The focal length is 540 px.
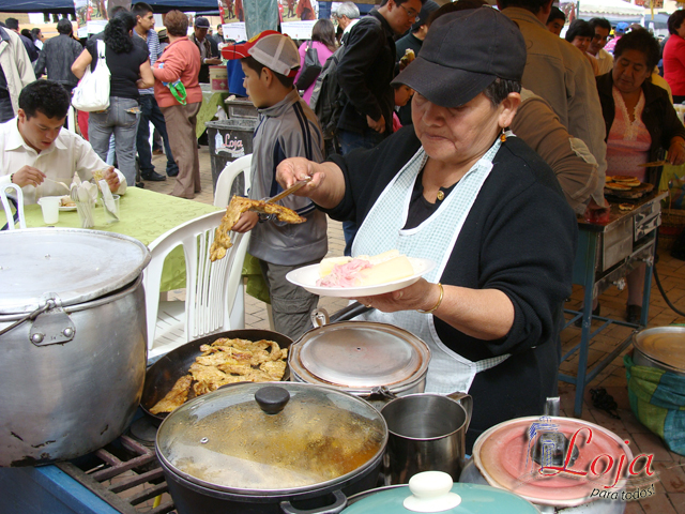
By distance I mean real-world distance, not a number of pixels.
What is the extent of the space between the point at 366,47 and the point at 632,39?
6.43 feet

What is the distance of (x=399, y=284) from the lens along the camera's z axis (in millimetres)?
1122

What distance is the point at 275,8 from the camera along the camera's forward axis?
13.0ft

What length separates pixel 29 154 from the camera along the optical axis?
339 cm

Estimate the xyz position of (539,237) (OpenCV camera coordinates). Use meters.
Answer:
(0.49, -0.05, 1.35)

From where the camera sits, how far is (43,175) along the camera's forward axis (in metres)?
3.19

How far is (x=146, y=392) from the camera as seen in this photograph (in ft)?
5.16

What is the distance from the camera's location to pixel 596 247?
10.2ft

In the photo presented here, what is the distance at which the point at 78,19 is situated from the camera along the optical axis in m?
7.36

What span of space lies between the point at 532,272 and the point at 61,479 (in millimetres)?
1165

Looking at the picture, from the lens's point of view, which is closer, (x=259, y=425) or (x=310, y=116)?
(x=259, y=425)

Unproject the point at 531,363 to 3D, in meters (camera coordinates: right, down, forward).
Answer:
(0.53, 0.30, 1.52)

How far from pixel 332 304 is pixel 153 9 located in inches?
370

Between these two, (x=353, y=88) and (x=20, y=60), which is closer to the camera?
(x=353, y=88)

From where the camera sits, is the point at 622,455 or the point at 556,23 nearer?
the point at 622,455

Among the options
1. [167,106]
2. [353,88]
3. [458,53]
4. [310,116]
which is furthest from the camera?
[167,106]

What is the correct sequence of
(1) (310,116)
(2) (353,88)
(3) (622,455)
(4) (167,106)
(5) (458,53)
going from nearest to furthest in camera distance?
(3) (622,455) < (5) (458,53) < (1) (310,116) < (2) (353,88) < (4) (167,106)

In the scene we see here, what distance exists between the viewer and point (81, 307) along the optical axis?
1.09 meters

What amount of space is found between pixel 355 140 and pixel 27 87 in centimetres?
266

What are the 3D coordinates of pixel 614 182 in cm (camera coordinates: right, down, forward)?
(182, -50, 364)

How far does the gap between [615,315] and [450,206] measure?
3.81 metres

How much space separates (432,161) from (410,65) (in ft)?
1.05

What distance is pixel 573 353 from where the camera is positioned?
3791 millimetres
